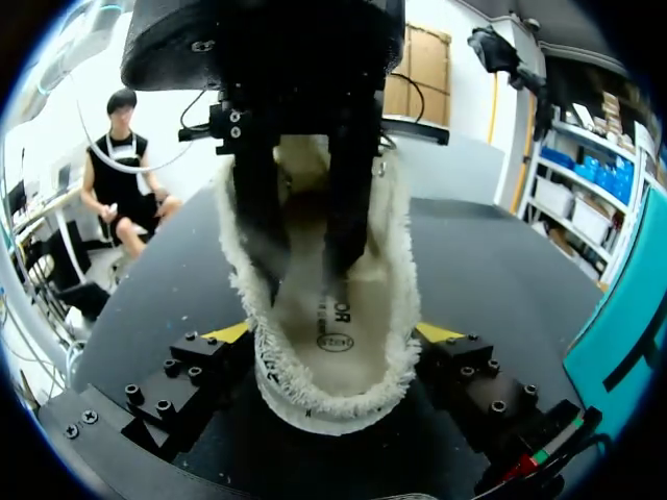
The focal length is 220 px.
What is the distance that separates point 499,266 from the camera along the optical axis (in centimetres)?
20.3

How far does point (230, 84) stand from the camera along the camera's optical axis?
0.065 metres

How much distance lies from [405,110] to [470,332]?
157.2cm

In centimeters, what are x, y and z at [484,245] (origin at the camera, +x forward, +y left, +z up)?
(24.5, -19.9, 0.2)

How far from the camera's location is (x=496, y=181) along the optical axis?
0.397 meters

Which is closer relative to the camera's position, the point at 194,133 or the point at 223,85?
the point at 223,85

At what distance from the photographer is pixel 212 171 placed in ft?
4.448

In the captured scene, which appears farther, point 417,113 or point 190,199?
point 417,113

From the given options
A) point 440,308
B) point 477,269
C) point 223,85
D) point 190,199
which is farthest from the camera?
point 190,199

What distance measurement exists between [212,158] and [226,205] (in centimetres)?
158.7

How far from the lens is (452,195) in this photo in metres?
0.398

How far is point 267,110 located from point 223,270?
13.8 centimetres

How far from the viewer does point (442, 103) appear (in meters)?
1.274

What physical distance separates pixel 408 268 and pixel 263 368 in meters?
0.076

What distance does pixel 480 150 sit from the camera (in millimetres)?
351

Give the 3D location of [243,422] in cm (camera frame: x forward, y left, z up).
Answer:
(7.3, 4.3, -8.3)

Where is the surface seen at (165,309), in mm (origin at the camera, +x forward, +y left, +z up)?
(123, 124, -47)

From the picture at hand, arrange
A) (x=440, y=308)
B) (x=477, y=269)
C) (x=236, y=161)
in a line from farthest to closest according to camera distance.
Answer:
(x=477, y=269)
(x=440, y=308)
(x=236, y=161)

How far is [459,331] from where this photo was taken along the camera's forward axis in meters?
0.129

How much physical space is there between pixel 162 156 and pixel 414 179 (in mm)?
1746

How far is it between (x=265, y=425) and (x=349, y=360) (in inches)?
2.09

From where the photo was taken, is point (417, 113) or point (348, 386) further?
point (417, 113)

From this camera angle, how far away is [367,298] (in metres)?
0.108
